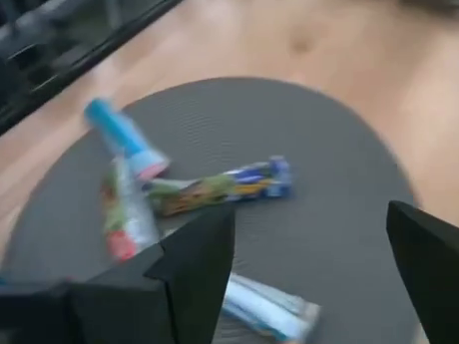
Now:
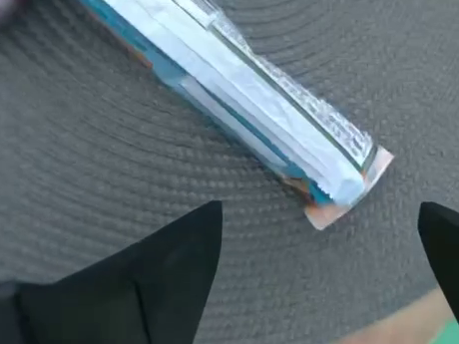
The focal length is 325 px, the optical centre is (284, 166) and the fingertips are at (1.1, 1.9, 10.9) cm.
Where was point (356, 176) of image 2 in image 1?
[297, 320]
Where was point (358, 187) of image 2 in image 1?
[301, 326]
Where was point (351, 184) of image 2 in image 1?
[295, 325]
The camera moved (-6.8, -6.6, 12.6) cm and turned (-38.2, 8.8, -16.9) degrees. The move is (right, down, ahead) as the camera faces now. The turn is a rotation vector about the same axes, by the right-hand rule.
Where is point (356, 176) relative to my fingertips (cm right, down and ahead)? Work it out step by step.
Match in image 1: (297, 320)
Lens distortion: small
Corrected for the turn = (297, 320) rotated by (38.2, -8.8, 16.9) degrees = (236, 85)
Disparity in x = 236 - 356 = -120 px
Pixels from centre = 236 - 284 = -48 px
Depth = (focal length * move right - pixels from centre * move ahead) / disparity = (325 * (-6.8) - (-48) * 12.6) / (-120) = (-2210 - (-604.8)) / (-120) = -1605.2 / (-120) = 13.4 cm
Right of the camera = (x - centre x) * depth / focal length = (356 - 284) * 13.4 / 325 = 3.0 cm
Down from the camera = (y - centre y) * depth / focal length = (176 - 166) * 13.4 / 325 = 0.4 cm
Offset = (right, down, depth) - fingertips = (3.0, 0.4, 13.4) - (1.1, 1.9, 10.9) = (1.9, -1.5, 2.5) cm
Between the fingers? no
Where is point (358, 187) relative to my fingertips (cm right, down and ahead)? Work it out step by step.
Match in image 1: (301, 326)
Lens distortion: small
Corrected for the turn = (301, 326) rotated by (38.2, -8.8, 16.9) degrees = (238, 91)
Disparity in x = 238 - 358 = -120 px
Pixels from centre = 238 - 284 = -46 px
Depth = (focal length * move right - pixels from centre * move ahead) / disparity = (325 * (-6.8) - (-46) * 12.6) / (-120) = (-2210 - (-579.6)) / (-120) = -1630.4 / (-120) = 13.6 cm
Right of the camera = (x - centre x) * depth / focal length = (358 - 284) * 13.6 / 325 = 3.1 cm
Down from the camera = (y - centre y) * depth / focal length = (187 - 166) * 13.6 / 325 = 0.9 cm
Offset = (right, down, depth) - fingertips = (3.1, 0.9, 13.6) - (1.1, 1.9, 10.9) = (2.0, -1.0, 2.7) cm
Between the fingers? no
